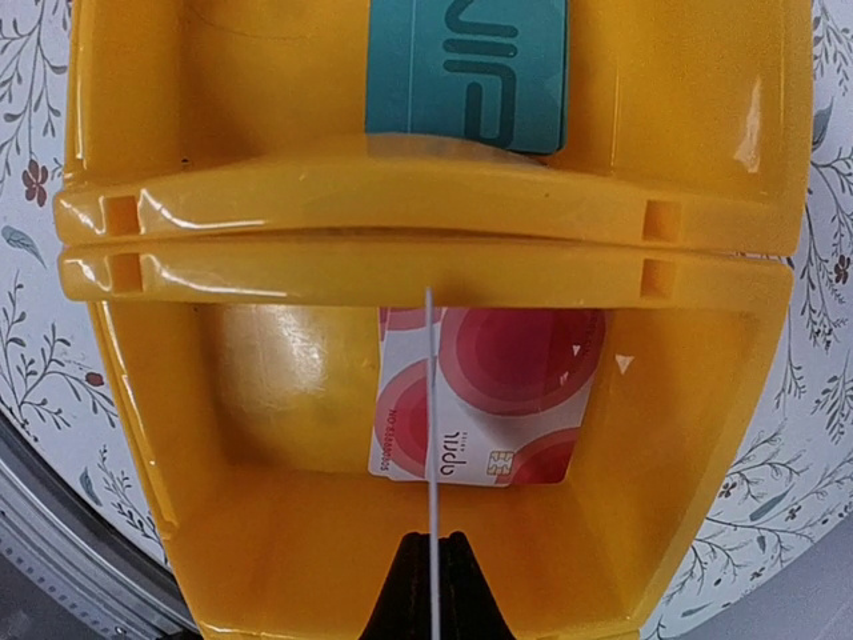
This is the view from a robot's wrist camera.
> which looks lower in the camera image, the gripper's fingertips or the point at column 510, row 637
the point at column 510, row 637
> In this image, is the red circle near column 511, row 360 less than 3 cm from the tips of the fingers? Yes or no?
no
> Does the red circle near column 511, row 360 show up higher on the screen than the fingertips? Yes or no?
yes
